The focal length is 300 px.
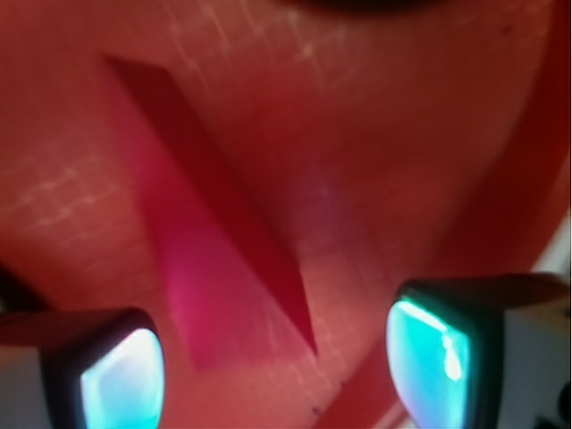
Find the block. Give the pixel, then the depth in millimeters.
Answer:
[214, 258], 88 millimeters

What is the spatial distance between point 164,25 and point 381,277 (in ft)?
0.303

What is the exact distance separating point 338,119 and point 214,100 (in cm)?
3.2

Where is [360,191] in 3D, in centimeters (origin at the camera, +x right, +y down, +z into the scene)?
(2.5, -0.8, 8.3)

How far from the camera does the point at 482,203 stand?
84 millimetres

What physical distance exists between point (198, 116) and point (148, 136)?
0.014 metres

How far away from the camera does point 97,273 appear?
8.9cm

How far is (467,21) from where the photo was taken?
6.9 cm

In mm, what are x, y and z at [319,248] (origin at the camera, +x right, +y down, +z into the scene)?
(14, 9, 89)

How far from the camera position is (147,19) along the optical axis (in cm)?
6.8

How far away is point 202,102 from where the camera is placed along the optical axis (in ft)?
0.245

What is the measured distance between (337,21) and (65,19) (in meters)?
0.068

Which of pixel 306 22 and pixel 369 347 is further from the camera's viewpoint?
pixel 369 347

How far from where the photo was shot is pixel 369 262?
91 millimetres

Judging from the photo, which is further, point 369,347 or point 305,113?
point 369,347

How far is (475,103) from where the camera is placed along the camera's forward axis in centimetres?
7.6

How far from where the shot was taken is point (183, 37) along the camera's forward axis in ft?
0.229
